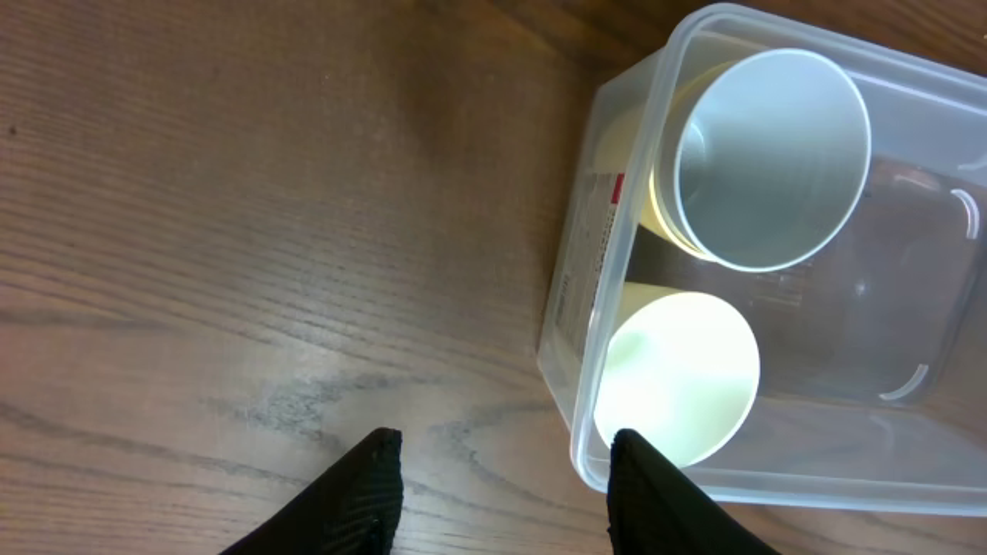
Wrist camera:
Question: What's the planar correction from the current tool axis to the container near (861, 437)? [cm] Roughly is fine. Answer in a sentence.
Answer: It's 26 cm right and 18 cm down in the gripper's frame.

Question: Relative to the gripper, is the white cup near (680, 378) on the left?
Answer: No

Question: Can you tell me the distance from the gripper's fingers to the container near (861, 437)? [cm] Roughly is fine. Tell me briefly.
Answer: It's 38 cm.

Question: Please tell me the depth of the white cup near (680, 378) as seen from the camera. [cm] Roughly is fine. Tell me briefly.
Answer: The depth is 21 cm.

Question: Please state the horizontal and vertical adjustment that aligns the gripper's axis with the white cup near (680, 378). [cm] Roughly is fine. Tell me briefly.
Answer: Move 8 cm right and 6 cm down.

